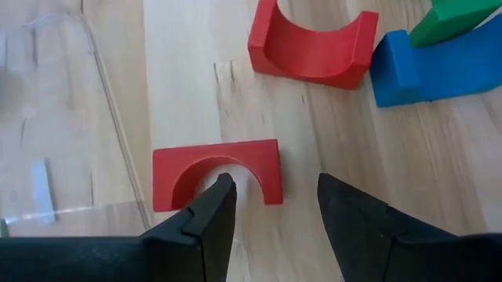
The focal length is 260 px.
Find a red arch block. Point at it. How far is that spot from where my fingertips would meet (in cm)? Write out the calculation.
Where the fingertips would meet: at (277, 188), depth ≈ 11.0 cm
Red arch block: at (319, 57), depth ≈ 13.9 cm
Ahead = object depth - fingertip depth = 13.9 - 11.0 = 2.9 cm
Right of the fingertips ≈ 2.6 cm
Down from the fingertips ≈ -6.6 cm
Total distance = √(ahead² + right² + down²) = √(2.9² + 2.6² + (-6.6)²) = 7.7 cm
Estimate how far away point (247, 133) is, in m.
0.149
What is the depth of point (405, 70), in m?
0.117
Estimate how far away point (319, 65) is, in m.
0.139
